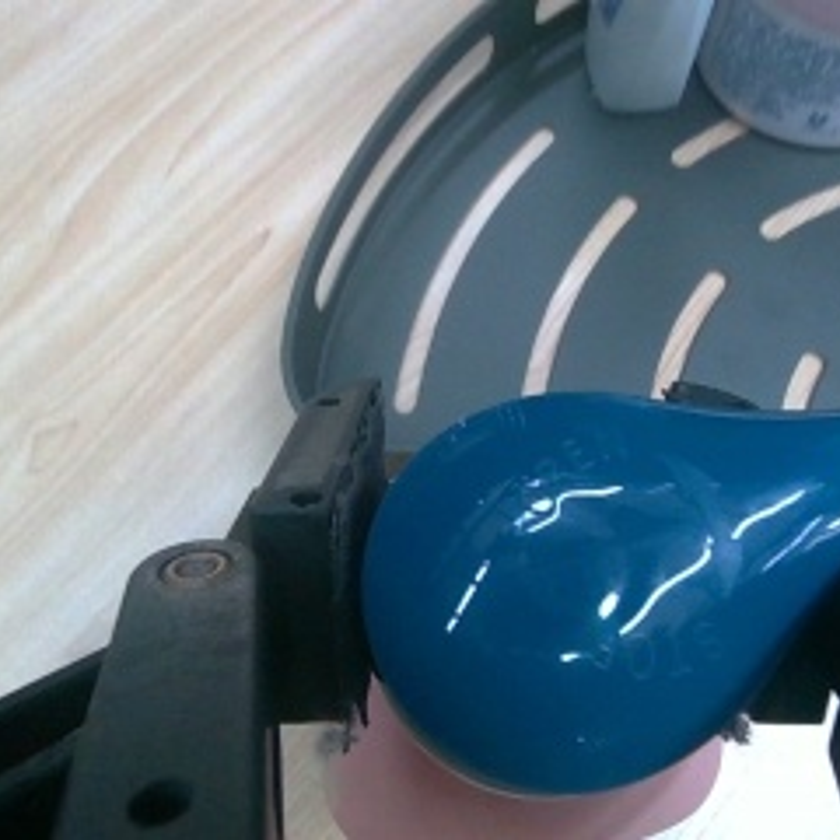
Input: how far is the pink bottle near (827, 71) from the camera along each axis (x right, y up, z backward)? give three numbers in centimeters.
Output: 11.4, 10.7, -23.1
